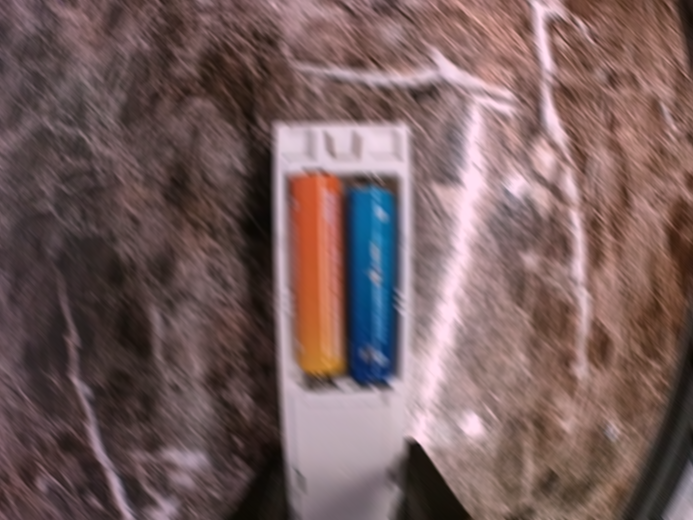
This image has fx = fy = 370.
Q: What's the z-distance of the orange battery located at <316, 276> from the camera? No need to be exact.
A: Roughly 0.07 metres.
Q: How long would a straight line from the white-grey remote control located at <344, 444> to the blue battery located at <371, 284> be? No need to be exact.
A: Roughly 0.04 metres.
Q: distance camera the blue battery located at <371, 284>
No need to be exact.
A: Roughly 0.08 metres.
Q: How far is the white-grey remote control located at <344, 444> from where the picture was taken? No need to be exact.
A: Roughly 0.08 metres.
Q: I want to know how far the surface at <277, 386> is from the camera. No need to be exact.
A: Roughly 0.10 metres.
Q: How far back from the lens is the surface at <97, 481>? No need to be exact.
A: Roughly 0.10 metres.
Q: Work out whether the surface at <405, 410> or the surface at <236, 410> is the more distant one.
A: The surface at <236, 410>.
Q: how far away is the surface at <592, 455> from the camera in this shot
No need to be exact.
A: Roughly 0.11 metres.
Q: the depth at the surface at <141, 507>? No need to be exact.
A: Roughly 0.10 metres.
